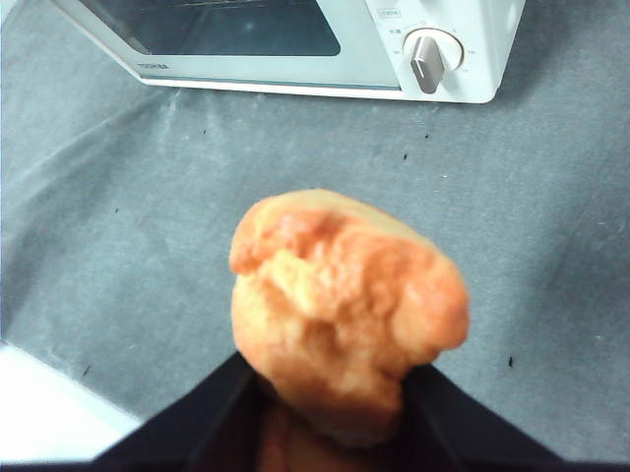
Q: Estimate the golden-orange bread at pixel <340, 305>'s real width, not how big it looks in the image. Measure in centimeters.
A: Approx. 4.5 centimeters
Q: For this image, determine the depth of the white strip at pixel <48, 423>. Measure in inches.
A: Approx. 15.3 inches
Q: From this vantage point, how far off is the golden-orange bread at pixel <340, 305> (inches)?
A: Approx. 3.2 inches
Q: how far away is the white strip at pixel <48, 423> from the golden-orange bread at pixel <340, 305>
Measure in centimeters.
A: Approx. 42.0 centimeters
